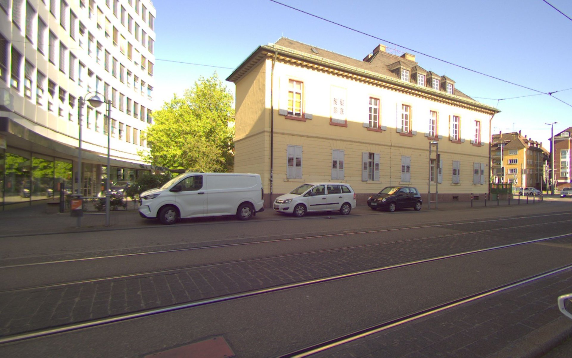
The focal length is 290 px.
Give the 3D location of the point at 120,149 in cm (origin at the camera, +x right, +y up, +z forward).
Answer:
(-1939, 358, 3393)

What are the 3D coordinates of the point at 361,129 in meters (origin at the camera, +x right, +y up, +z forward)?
(5.37, 3.61, 21.48)

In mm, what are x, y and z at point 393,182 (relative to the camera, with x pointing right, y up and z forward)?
(8371, -108, 23268)

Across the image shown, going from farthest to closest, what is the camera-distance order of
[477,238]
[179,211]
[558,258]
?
[179,211] → [477,238] → [558,258]

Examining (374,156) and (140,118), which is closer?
(374,156)

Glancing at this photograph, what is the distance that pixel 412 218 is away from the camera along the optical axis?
1298 cm

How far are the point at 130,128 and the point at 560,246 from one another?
4000cm

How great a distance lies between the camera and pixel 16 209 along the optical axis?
1290 cm

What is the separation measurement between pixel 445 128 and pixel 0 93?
29.5 metres

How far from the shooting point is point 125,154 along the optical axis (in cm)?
3538

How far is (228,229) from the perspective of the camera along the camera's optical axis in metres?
9.33

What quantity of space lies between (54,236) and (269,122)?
12.0 m

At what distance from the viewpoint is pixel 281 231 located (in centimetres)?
864

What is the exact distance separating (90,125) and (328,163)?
2291 cm

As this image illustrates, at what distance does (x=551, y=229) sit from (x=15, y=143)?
79.0ft

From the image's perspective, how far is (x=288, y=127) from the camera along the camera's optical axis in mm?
18319

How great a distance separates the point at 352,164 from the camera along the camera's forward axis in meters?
21.1

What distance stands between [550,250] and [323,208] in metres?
10.8

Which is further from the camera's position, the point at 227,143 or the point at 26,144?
the point at 227,143

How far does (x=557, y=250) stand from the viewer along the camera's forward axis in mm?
6314

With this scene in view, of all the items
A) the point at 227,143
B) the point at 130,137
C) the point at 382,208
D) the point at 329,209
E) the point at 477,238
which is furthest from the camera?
the point at 130,137

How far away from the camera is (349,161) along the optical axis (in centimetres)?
2094
